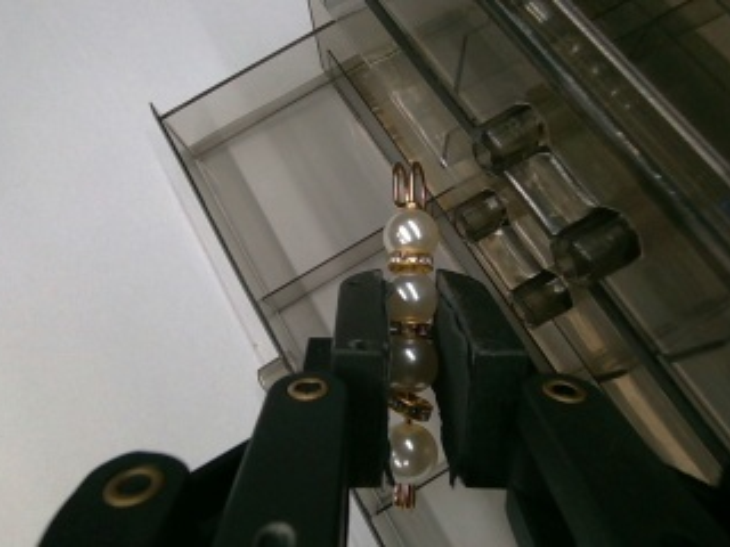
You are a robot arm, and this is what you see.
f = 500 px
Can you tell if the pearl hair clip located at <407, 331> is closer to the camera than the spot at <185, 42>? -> Yes.
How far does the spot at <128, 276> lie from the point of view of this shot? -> Measured from the camera, the spot at <128, 276> is 0.183 m away.
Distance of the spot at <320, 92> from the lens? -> The spot at <320, 92> lies at roughly 0.201 m from the camera.
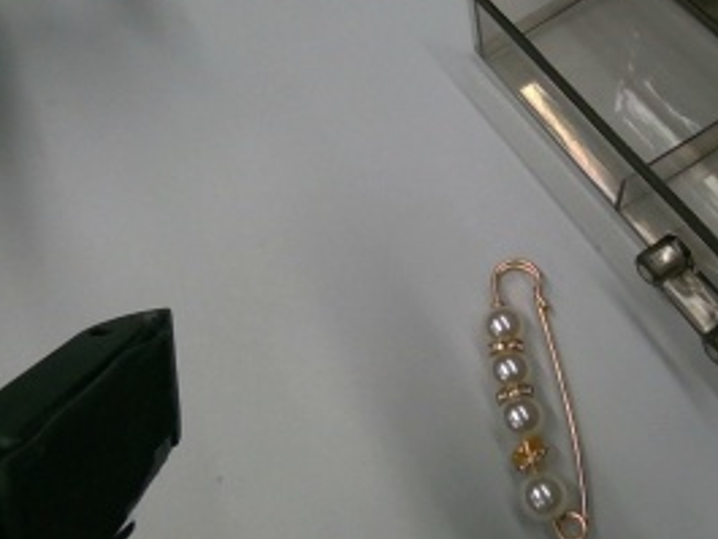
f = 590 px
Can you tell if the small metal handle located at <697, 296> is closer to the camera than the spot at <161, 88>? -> Yes.
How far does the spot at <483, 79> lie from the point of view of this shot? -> Measured from the camera, the spot at <483, 79> is 0.200 m away.
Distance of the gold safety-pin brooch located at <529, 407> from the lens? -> The gold safety-pin brooch located at <529, 407> lies at roughly 0.146 m from the camera.
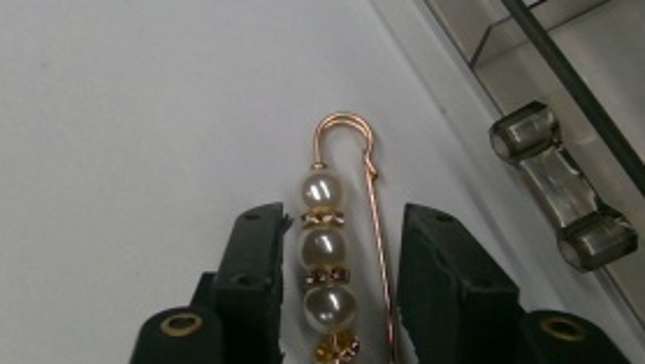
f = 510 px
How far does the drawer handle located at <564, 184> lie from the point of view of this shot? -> Measured from the camera, the drawer handle located at <564, 184> is 0.104 m away.
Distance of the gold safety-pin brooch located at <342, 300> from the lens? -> The gold safety-pin brooch located at <342, 300> lies at roughly 0.104 m from the camera.
